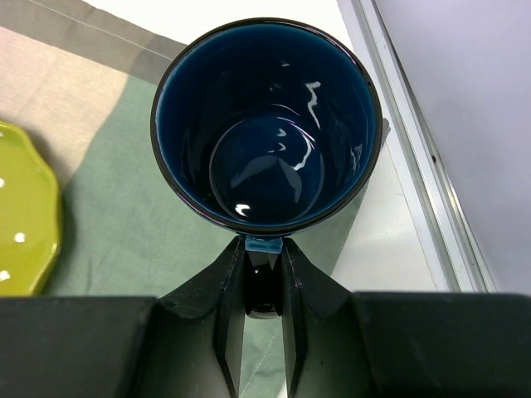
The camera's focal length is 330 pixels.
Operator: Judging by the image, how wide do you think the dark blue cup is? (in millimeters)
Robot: 83
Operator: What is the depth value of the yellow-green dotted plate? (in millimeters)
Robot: 244
